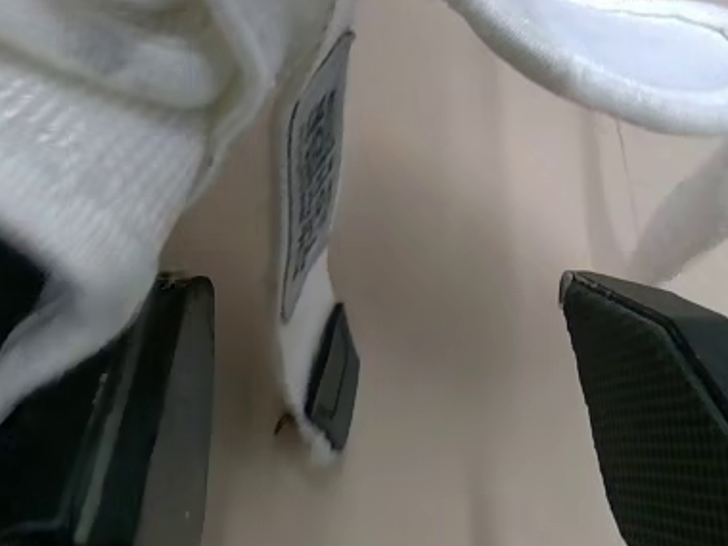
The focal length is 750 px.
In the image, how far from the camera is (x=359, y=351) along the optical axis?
13.9 cm

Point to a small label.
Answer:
(318, 171)

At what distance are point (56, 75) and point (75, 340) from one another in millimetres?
23

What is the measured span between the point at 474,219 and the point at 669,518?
4.25 inches

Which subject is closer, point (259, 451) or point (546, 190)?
point (259, 451)

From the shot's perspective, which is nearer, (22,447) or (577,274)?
(22,447)

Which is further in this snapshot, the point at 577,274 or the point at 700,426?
the point at 577,274

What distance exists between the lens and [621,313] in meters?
0.087

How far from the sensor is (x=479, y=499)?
146 mm

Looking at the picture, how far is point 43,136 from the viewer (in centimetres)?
5.8

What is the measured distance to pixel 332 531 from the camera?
126 mm

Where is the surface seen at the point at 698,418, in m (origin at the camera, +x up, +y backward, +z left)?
(-0.013, -0.070, -0.030)

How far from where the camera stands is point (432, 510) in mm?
141

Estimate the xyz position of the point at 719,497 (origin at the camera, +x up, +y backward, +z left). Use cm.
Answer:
(-1.9, -6.8, -3.1)

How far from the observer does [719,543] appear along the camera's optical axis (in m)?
0.068

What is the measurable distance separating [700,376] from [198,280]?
0.176 ft

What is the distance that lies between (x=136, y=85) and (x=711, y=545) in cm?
6.5

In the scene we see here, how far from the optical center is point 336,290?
5.49 inches
